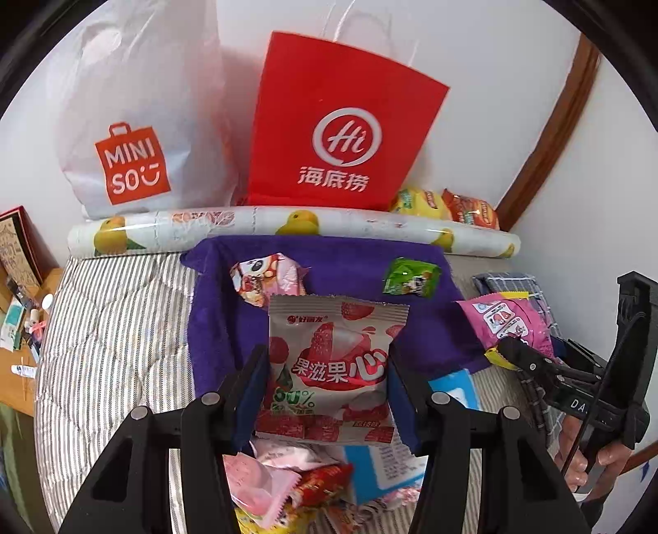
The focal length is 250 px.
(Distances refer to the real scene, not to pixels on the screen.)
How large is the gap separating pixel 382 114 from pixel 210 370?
32.8cm

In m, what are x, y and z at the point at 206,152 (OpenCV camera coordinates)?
(-0.135, -0.152, 0.237)

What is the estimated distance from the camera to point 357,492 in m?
0.141

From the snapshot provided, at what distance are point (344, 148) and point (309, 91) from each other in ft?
0.296

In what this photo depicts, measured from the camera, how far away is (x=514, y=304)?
182 millimetres

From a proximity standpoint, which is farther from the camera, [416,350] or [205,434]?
[416,350]

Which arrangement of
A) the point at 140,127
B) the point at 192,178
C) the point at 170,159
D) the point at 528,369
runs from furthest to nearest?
the point at 192,178 > the point at 170,159 > the point at 140,127 > the point at 528,369

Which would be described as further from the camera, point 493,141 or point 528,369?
point 493,141

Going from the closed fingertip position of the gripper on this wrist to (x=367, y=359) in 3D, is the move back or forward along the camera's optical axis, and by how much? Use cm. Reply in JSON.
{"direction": "back", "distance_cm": 2.9}

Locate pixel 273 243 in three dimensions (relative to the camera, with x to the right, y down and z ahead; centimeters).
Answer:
(-6.3, -5.1, 30.3)

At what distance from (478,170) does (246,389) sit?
66.1cm

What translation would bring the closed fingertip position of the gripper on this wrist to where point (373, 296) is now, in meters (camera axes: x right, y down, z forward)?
(0.064, -0.020, 0.198)

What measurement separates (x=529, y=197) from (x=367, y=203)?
56.0cm

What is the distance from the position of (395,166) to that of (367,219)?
89 mm

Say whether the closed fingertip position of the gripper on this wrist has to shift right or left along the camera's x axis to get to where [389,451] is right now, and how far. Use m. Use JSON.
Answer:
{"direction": "right", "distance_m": 0.051}

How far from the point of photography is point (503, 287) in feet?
1.258

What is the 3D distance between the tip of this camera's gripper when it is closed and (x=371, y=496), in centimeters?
13.2

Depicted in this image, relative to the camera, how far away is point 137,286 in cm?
25.0

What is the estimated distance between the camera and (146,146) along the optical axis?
18.6 centimetres

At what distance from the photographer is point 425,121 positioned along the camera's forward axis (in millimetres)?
262

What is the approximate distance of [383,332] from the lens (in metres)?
0.103

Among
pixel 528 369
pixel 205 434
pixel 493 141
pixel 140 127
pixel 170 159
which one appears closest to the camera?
pixel 205 434

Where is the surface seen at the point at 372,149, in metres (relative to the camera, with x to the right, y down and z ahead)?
(0.062, -0.176, 0.288)

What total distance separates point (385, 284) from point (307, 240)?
0.118 metres

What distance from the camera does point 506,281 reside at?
40.0 centimetres

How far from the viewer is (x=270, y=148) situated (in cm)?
26.6
